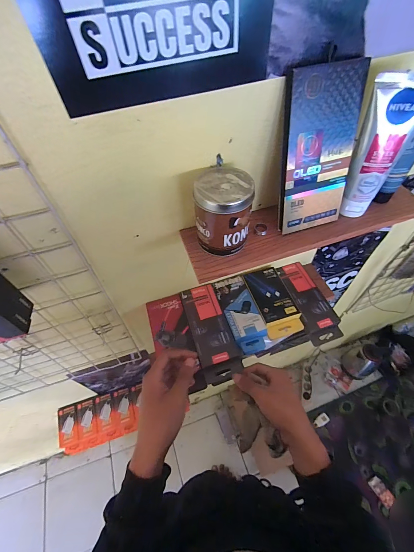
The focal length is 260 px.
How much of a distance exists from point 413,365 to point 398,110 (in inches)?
66.70

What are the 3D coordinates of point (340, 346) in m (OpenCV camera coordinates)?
(0.816, 0.433, 1.593)

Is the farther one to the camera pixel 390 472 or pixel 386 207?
pixel 390 472

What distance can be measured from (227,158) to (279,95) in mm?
87

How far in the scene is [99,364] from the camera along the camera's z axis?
0.642 m

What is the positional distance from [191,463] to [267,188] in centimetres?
135.4

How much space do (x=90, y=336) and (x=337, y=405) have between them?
4.458 feet

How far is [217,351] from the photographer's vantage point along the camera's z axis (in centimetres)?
46.4

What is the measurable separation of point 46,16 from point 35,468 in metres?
1.661

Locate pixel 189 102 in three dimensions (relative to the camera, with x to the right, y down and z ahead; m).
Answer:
(-0.018, -0.179, 0.269)

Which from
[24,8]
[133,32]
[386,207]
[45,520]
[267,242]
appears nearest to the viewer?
[24,8]

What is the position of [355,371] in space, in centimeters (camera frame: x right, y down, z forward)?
(81.0, 52.1, 141.6)

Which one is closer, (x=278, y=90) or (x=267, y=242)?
(x=278, y=90)

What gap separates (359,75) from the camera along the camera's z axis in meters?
0.296

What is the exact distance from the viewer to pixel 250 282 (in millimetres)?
548

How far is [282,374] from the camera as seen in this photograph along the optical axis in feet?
1.457

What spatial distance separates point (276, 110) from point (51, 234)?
1.063ft

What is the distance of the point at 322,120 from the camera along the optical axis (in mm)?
313

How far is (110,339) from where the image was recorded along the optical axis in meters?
0.577

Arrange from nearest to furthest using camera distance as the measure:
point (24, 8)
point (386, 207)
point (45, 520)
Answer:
point (24, 8), point (386, 207), point (45, 520)

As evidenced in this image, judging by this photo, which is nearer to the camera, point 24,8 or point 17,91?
point 24,8

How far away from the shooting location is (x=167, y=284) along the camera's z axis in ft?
1.733

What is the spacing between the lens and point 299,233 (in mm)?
394
